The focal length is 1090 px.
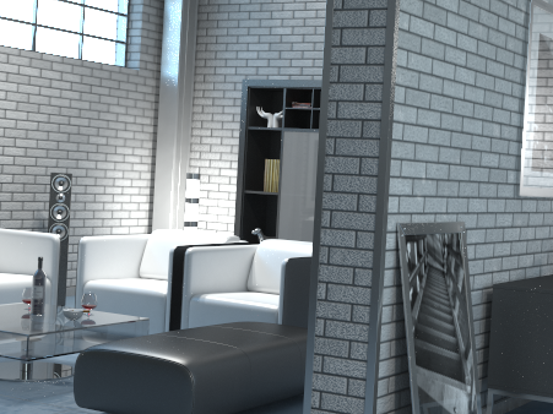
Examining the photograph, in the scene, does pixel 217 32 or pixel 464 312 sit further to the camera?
pixel 217 32

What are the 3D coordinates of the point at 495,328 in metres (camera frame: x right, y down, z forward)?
(1.03, 0.57, 5.04)

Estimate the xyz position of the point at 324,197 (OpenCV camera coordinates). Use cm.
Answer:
(19, -4, 431)

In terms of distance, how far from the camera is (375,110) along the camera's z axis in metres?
4.18

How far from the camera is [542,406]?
5633 mm

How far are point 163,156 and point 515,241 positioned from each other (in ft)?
17.0

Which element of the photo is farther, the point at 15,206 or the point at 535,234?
the point at 15,206

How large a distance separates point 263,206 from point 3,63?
8.03 feet

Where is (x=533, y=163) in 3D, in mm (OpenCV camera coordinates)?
(1332, -225, 5537)

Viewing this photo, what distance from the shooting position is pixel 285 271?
627cm

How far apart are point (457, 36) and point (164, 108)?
569 cm

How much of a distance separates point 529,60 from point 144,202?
5440 mm

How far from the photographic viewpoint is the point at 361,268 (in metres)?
4.21

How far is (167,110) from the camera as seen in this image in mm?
10030

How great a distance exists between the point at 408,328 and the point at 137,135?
20.2 feet

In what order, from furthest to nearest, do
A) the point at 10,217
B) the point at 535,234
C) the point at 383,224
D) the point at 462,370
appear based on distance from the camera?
the point at 10,217 > the point at 535,234 > the point at 462,370 > the point at 383,224

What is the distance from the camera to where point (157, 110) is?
33.6 ft

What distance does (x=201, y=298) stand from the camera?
6638 mm

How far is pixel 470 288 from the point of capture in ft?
15.8

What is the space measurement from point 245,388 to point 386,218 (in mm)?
1209

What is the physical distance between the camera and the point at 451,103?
183 inches

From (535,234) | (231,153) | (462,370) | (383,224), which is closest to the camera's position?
(383,224)

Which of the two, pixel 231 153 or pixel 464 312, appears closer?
pixel 464 312
